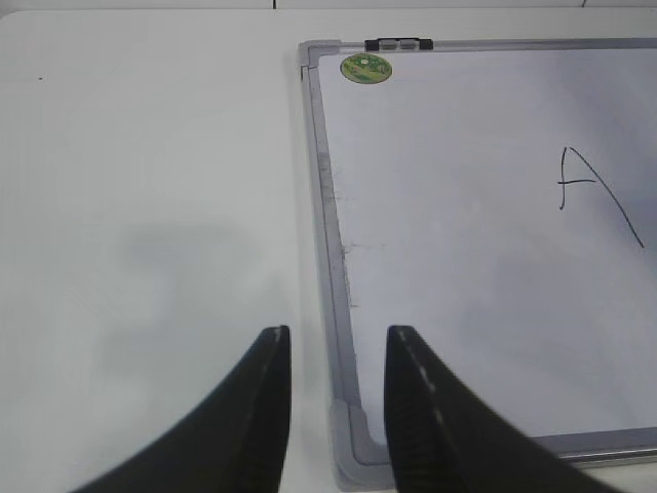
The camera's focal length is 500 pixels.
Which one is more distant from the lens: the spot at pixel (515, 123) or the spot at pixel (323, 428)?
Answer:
The spot at pixel (515, 123)
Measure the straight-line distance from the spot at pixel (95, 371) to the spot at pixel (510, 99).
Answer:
Roughly 0.437 metres
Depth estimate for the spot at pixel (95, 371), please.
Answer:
Roughly 0.325 metres
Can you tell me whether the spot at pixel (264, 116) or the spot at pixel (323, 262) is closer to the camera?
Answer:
The spot at pixel (323, 262)
